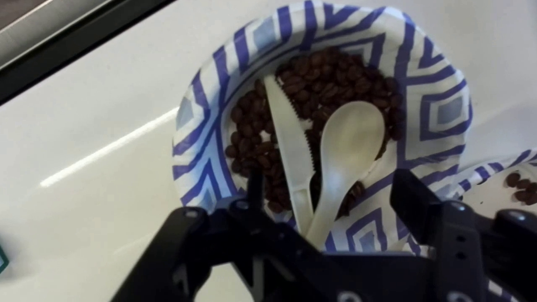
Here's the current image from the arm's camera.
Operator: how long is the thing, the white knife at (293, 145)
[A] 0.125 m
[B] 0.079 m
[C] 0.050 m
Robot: B
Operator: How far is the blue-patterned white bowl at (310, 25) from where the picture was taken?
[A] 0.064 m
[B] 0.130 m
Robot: B
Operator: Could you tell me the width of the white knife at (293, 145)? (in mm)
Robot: 16 mm
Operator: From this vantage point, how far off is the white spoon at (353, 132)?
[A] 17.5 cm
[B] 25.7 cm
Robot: A
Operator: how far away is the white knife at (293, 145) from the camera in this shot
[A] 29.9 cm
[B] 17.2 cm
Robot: B
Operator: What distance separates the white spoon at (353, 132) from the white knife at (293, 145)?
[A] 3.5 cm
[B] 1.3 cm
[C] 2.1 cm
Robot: A
